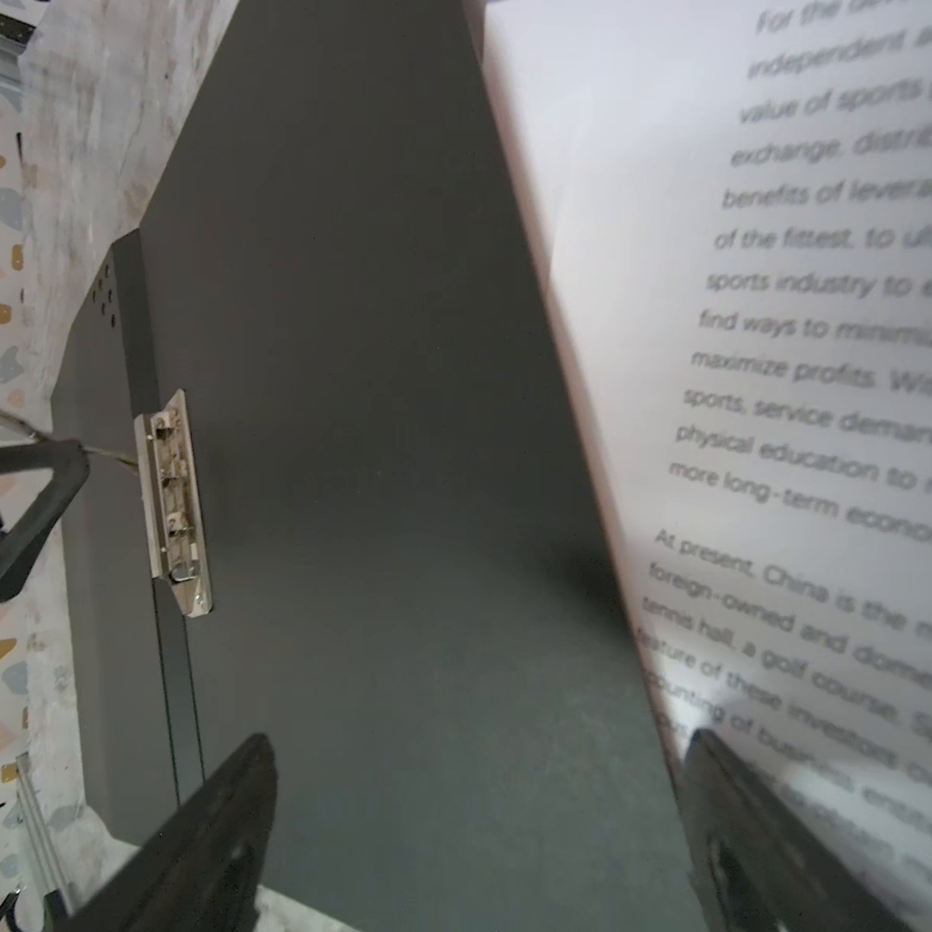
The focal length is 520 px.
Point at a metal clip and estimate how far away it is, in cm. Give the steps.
Position in the image: (175, 501)
Endpoints: (158, 411), (186, 616)
Span in the image = √((186 − 158)² + (616 − 411)²) = 207 px
Actual span ≈ 9.3 cm
Distance = focal length × actual span ÷ span in the image = 520 × 9.3 ÷ 207 = 23.4 cm
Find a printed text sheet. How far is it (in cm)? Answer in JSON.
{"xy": [916, 402], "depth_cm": 7.4}
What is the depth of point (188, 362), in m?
0.240
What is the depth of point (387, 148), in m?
0.145
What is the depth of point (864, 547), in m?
0.079
